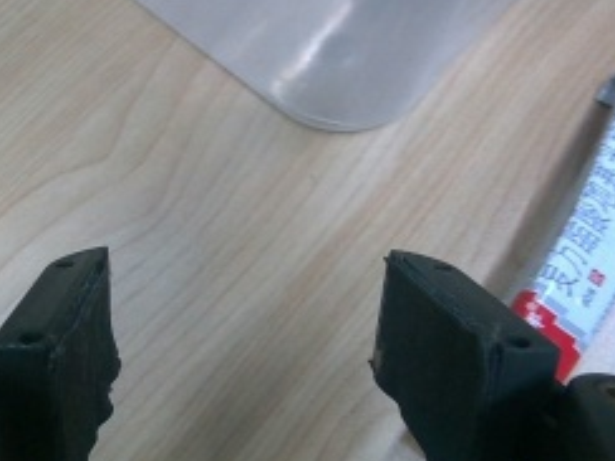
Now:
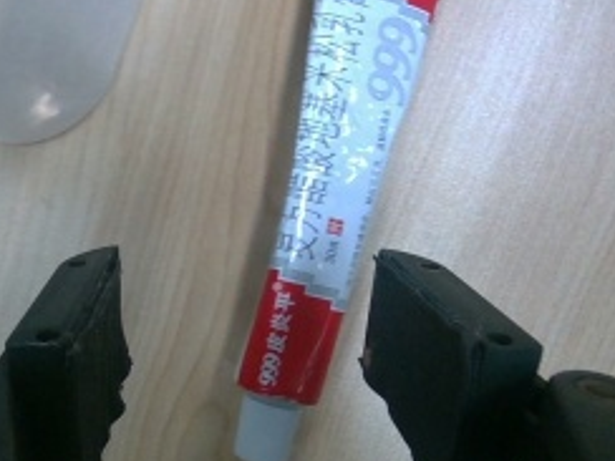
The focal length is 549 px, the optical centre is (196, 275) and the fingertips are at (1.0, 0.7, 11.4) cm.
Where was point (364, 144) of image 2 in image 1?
out of view
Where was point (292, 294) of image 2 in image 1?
[543, 318]
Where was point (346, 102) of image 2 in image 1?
out of view
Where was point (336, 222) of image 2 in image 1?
[598, 275]
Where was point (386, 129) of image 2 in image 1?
out of view
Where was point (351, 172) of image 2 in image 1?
out of view
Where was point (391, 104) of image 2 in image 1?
out of view
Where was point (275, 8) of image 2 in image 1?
[568, 106]
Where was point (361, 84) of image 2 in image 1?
out of view
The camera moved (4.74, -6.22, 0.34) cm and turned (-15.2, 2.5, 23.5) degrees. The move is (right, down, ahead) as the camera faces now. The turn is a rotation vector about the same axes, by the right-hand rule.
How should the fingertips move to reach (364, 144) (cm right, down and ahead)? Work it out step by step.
Same point in image 1: out of view, so can't triangulate
Depth by eye ≈ 12.9 cm
Right of the camera = (x - centre x) · depth / focal length = (364 - 196) · 12.9 / 549 = 3.9 cm
Down from the camera = (y - centre y) · depth / focal length = (144 - 275) · 12.9 / 549 = -3.1 cm
Offset = (right, down, depth) - fingertips = (3.9, -3.1, 12.9) - (1.0, 0.7, 11.4) = (2.9, -3.8, 1.5) cm
Between the fingers? no
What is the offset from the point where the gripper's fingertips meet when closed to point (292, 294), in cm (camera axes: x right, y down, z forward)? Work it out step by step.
Same point in image 1: (543, 318)
Lens distortion: small
Without the rotation = (543, 318) rotated by (15.2, -2.5, -23.5) degrees = (485, 34)
Shift in y = 34 - 294 = -260 px
Pixels from centre = 34 - 275 = -241 px
Depth = (focal length · move down - pixels from centre · move ahead) / shift = (549 · (-6.22) - (-241) · 0.34) / (-260) = (-3414.78 - (-81.94)) / (-260) = -3332.84 / (-260) = 12.8 cm
Right of the camera = (x - centre x) · depth / focal length = (292 - 196) · 12.8 / 549 = 2.2 cm
Down from the camera = (y - centre y) · depth / focal length = (294 - 275) · 12.8 / 549 = 0.4 cm
Offset = (right, down, depth) - fingertips = (2.2, 0.4, 12.8) - (1.0, 0.7, 11.4) = (1.2, -0.3, 1.4) cm
Between the fingers? maybe
